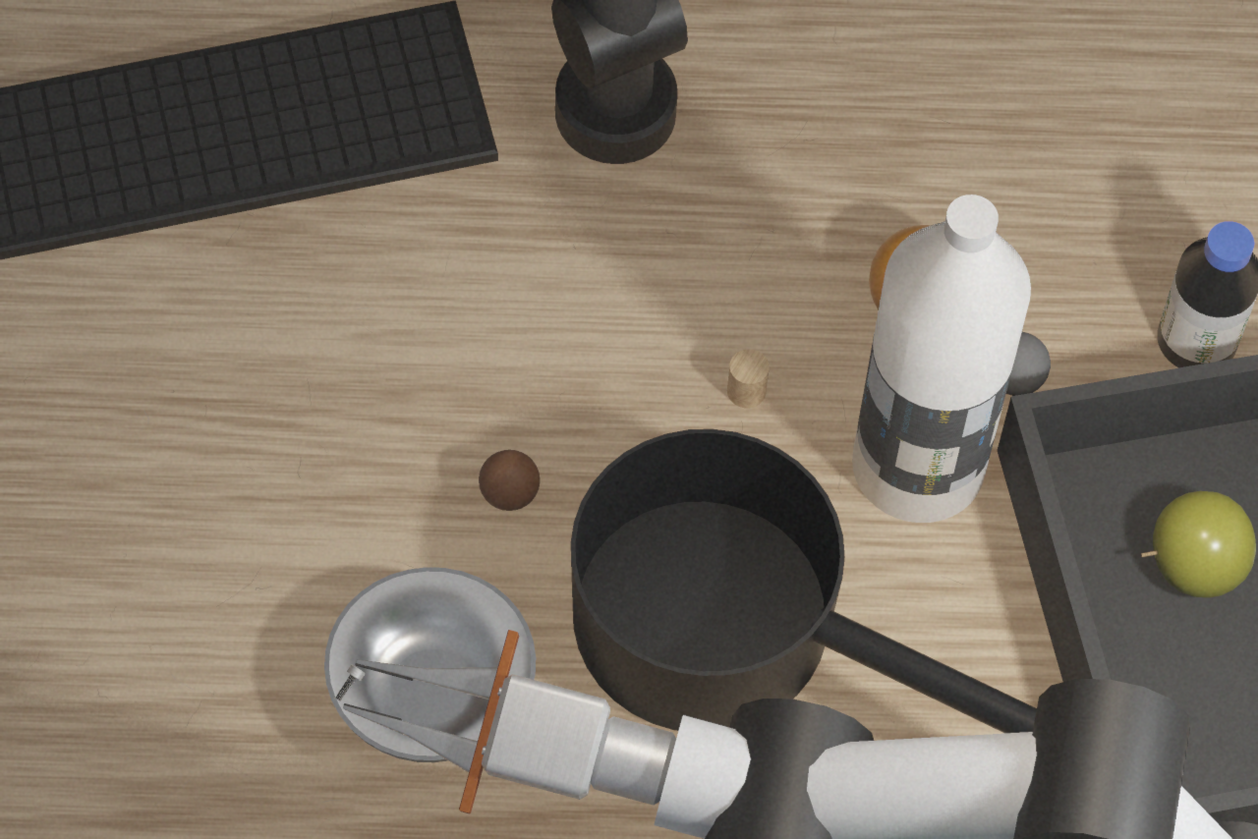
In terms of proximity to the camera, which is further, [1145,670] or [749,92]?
[749,92]

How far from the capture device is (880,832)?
75.61 inches

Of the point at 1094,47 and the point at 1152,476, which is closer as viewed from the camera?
the point at 1152,476

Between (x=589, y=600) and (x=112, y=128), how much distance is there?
47.6cm

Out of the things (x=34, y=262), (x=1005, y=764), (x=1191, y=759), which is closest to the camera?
(x=1005, y=764)

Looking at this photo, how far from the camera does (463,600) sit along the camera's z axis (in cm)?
223.5

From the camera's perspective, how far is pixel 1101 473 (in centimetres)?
231.2

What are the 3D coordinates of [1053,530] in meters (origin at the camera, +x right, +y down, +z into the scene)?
(0.267, 0.069, 2.211)

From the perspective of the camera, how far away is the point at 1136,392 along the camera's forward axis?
89.08 inches

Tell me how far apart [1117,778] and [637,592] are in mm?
492

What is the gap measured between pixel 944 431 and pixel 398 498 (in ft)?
1.201

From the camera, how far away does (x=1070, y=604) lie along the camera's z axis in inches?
86.15

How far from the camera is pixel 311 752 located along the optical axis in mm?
2207

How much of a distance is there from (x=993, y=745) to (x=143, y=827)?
57.6 cm

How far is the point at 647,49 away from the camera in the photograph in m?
2.321

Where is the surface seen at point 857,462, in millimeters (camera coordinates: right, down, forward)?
(149, 28, 2292)

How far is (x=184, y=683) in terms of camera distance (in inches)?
87.68
